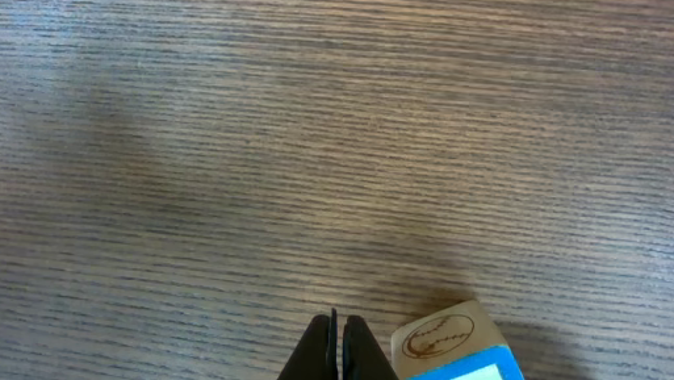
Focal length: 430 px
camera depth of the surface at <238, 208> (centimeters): 13
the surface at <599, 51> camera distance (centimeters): 12
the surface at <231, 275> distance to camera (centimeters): 14
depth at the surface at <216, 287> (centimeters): 14
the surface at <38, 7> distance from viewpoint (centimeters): 13
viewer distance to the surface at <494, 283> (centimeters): 13
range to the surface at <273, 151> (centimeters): 13
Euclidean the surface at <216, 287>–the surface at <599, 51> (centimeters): 13
